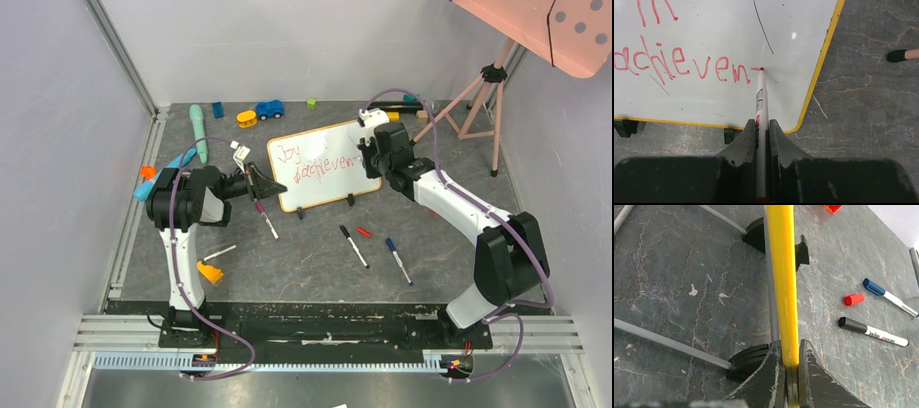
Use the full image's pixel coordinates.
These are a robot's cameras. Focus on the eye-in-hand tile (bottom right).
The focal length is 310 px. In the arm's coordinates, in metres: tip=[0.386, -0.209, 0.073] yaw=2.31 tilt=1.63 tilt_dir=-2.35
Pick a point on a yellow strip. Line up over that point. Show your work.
Yellow strip: at (779, 244)
Spot straight below the gripper: (727, 398)
Error right in the picture ≈ -0.049 m (measured parallel to the ground, though from here the point appears right of the landing spot)
Error up in the picture ≈ -0.028 m (measured parallel to the ground, though from here the point appears above the landing spot)
Picture right, in the arm's axes = (cos(yaw), sin(yaw)) = (cos(2.31), sin(2.31)) = (-0.674, 0.739)
Picture up, in the arm's axes = (-sin(yaw), cos(yaw)) = (-0.739, -0.674)
Move = error right * picture right + error up * picture up = -0.049 * (-0.674, 0.739) + (-0.028) * (-0.739, -0.674) = (0.054, -0.017) m
New position = tip + move = (0.386, -0.209) + (0.054, -0.017) = (0.440, -0.226) m
Length of the move = sqrt(0.054^2 + (-0.017)^2) = 0.057 m
Lined up to begin with (within 0.02 m)? 0.057 >= 0.02, so no
